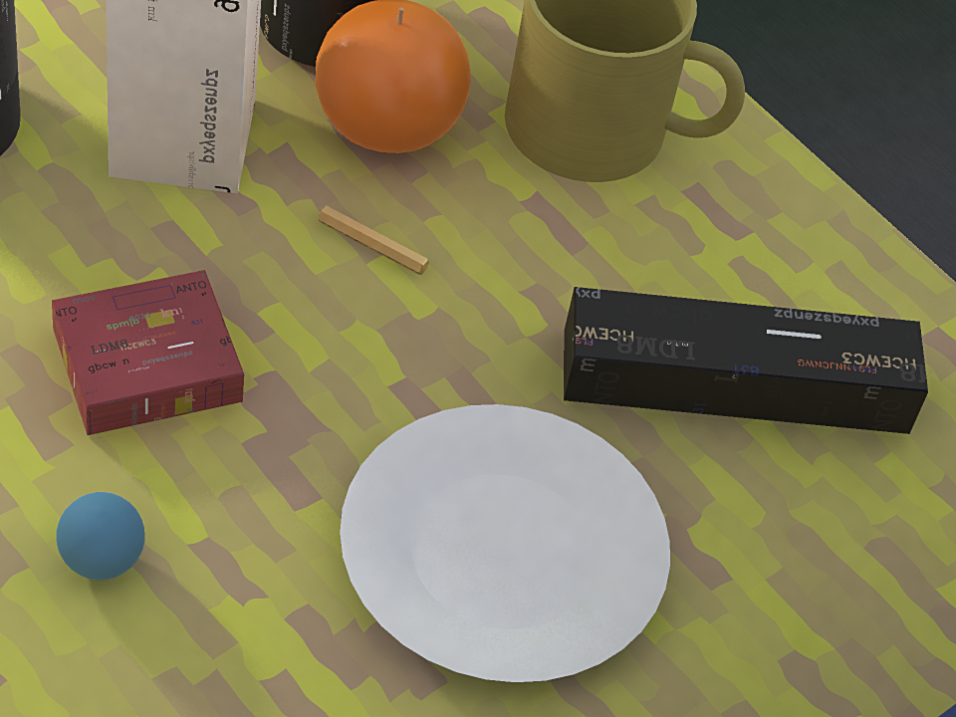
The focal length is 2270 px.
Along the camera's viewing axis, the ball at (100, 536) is 1009 mm out.
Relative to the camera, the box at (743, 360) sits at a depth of 1116 mm.
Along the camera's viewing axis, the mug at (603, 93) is 1177 mm out.
